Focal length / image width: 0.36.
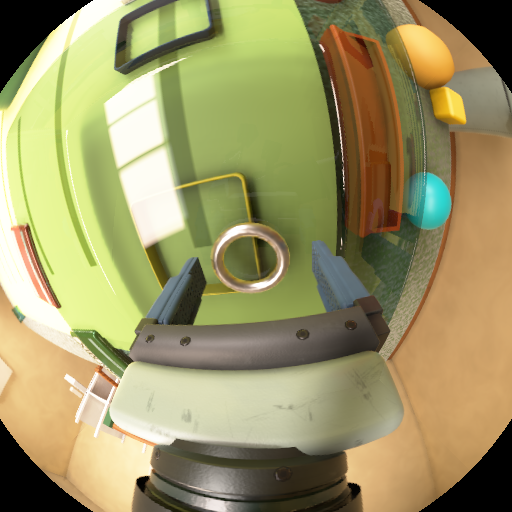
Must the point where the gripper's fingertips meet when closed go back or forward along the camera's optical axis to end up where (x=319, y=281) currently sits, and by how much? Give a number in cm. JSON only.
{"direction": "back", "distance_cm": 2.3}

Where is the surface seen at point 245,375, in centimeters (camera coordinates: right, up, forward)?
(-0.3, -3.5, 4.6)

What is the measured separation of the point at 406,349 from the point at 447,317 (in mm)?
872

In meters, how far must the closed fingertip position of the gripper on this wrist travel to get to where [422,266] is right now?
0.280

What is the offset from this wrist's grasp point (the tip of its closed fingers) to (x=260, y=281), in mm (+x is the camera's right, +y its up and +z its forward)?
(4, -18, 20)

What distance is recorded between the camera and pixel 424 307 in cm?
132.8

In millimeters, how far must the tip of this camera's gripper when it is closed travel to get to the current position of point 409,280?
265

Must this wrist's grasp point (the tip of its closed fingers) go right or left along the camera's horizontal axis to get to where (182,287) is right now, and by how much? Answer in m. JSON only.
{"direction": "left", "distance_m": 0.049}

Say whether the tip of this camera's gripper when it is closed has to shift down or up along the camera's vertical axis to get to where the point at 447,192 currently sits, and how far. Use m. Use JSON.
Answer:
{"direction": "up", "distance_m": 0.071}

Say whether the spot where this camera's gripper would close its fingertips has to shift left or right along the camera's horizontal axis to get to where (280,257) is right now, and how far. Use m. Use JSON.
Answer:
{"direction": "right", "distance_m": 0.021}

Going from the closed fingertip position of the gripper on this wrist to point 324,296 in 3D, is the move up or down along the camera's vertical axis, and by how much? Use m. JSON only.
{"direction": "down", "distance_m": 0.021}

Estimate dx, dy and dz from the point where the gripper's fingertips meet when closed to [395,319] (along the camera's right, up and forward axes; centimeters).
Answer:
(27.2, -11.7, 11.5)

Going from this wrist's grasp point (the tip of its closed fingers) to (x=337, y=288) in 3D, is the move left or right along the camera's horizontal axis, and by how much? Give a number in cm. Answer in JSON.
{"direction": "right", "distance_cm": 4.3}

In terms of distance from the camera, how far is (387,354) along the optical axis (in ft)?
1.106

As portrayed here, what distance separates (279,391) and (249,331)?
0.026 m

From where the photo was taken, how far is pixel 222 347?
0.057 meters

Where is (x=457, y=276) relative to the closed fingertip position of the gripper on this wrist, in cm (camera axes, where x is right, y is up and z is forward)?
(174.2, -17.1, 72.0)

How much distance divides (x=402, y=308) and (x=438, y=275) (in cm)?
173.0

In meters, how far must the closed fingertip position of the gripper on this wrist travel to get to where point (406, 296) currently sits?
0.288

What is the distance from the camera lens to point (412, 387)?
4.092 ft
